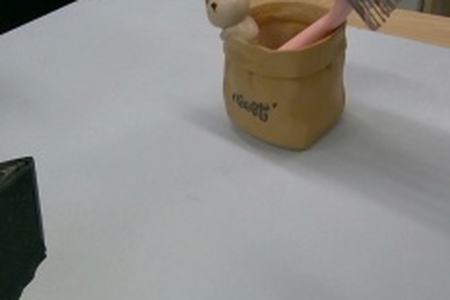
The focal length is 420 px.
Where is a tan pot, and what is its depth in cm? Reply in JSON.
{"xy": [286, 97], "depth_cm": 25.6}
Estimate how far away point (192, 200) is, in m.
0.27
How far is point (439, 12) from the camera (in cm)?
142.3
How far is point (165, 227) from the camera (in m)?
0.25
